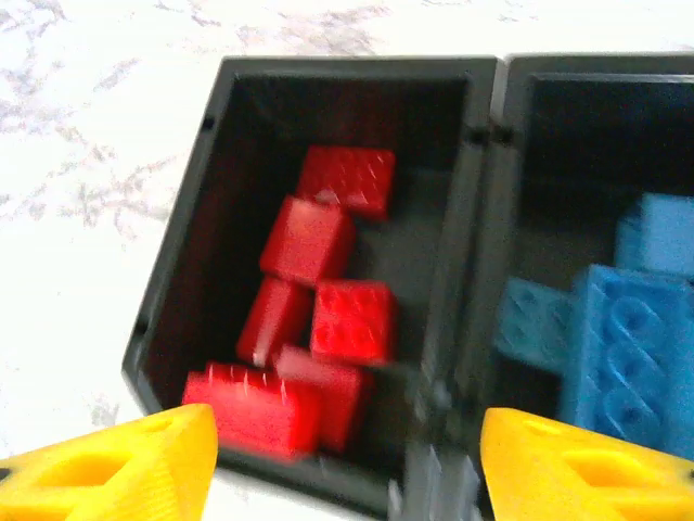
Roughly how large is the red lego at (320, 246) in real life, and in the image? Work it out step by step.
Actual span ≈ 4.1 cm
Endpoints: (272, 229), (348, 257)
Span in pixels = √((348 − 272)² + (257 − 229)²) = 81 px
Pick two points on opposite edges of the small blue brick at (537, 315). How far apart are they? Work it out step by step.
Actual span ≈ 3.3 cm
Endpoints: (524, 363), (546, 287)
Span in pixels = √((546 − 524)² + (363 − 287)²) = 79 px
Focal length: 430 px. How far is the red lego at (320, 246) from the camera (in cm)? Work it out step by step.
Depth = focal length × actual span / span in pixels = 430 × 4.1 / 81 = 21.8 cm
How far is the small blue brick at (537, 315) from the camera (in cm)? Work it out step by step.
Depth = focal length × actual span / span in pixels = 430 × 3.3 / 79 = 18.0 cm
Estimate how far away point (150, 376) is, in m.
0.162
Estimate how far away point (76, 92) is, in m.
0.333
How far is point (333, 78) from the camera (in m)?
0.174
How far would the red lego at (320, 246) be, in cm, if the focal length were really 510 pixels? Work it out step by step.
Depth = focal length × actual span / span in pixels = 510 × 4.1 / 81 = 25.8 cm
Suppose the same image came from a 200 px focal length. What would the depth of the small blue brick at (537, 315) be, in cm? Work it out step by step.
Depth = focal length × actual span / span in pixels = 200 × 3.3 / 79 = 8.4 cm
